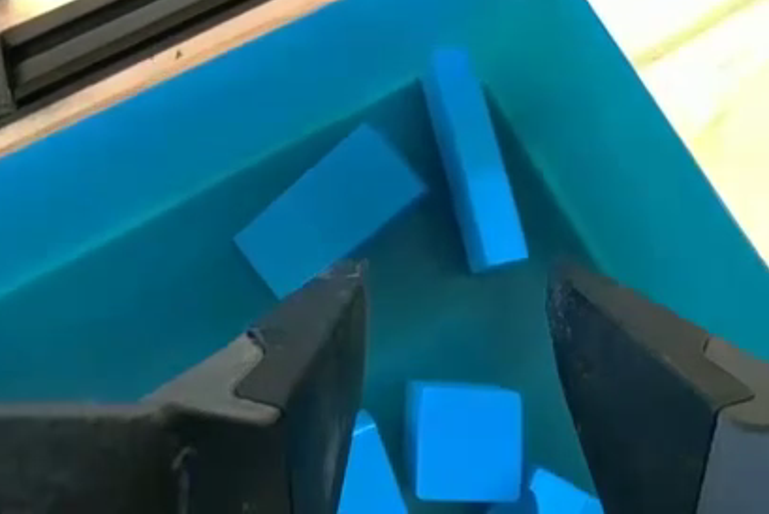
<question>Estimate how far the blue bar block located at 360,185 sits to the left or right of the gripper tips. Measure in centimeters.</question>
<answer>Maybe 2.8 centimeters left.</answer>
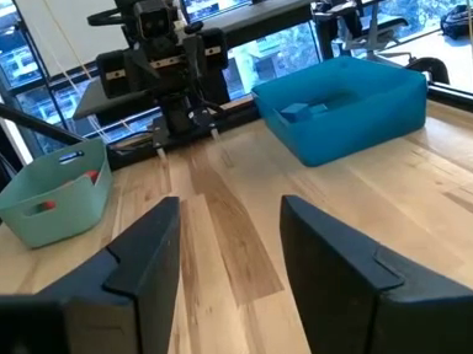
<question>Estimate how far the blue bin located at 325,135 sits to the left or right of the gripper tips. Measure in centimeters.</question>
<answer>Maybe 15.0 centimeters right.</answer>
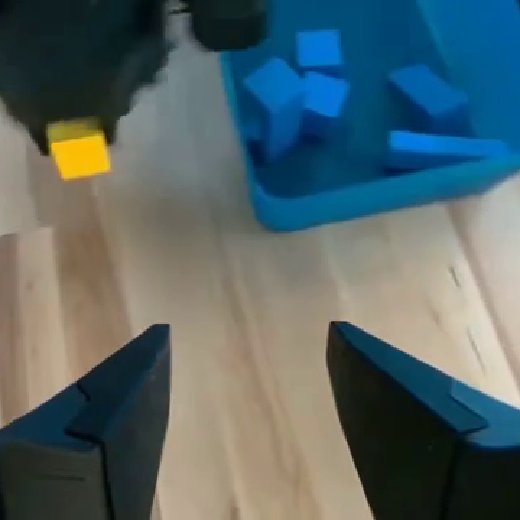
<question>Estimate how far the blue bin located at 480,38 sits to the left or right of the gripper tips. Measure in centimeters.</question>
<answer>Maybe 17.2 centimeters right.</answer>
